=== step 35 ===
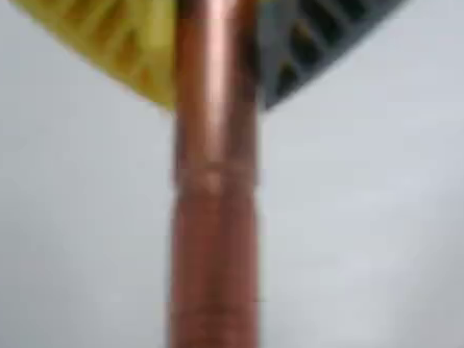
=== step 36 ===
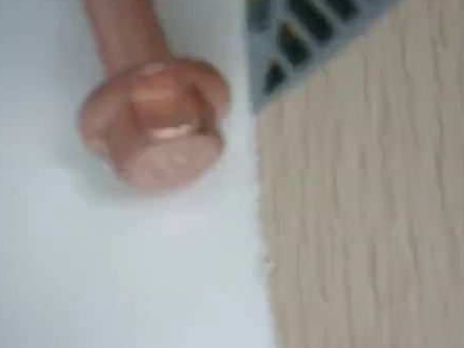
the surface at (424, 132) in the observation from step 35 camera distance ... 183 mm
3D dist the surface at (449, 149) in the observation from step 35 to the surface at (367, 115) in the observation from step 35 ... 35 mm
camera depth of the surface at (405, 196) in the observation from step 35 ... 192 mm
